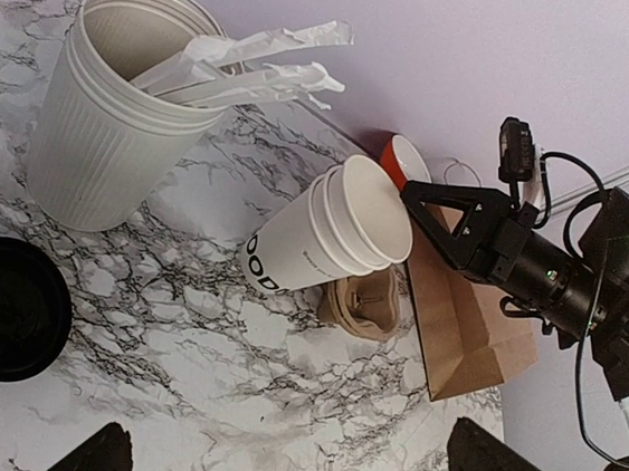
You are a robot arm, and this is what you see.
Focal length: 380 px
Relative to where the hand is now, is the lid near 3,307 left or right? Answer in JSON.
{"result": "left"}
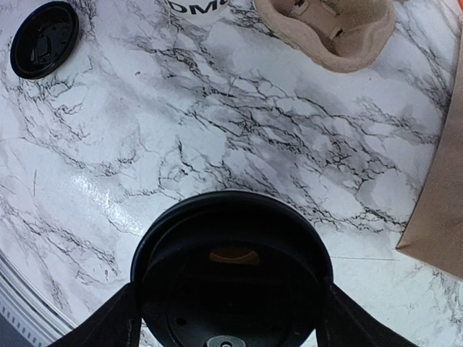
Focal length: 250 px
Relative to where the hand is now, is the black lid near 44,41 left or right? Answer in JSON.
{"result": "left"}
